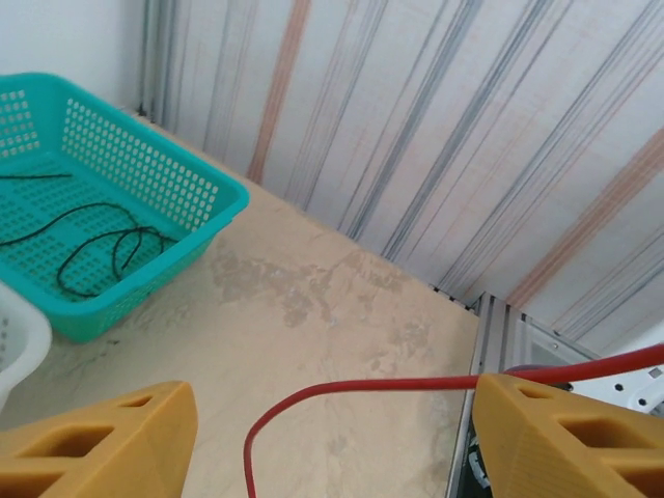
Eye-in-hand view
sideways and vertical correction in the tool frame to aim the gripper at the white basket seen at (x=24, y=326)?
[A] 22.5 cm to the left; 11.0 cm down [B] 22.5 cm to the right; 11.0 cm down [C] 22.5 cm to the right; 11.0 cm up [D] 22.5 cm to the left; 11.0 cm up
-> A
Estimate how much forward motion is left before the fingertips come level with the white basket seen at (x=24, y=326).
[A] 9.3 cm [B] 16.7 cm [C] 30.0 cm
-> B
